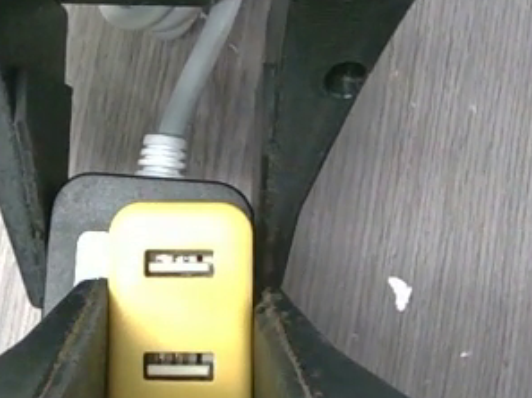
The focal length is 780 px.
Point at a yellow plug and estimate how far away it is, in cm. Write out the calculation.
Location: (178, 242)
Edge pixels: (110, 317), (249, 317)
Apparent span = 249 - 110 = 139 px
Physical span ≈ 2.4 cm
Distance from the camera = focal length * physical span / apparent span = 780 * 2.4 / 139 = 13.5 cm
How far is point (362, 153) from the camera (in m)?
0.246
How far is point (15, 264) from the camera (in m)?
0.246
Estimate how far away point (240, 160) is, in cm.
24.7
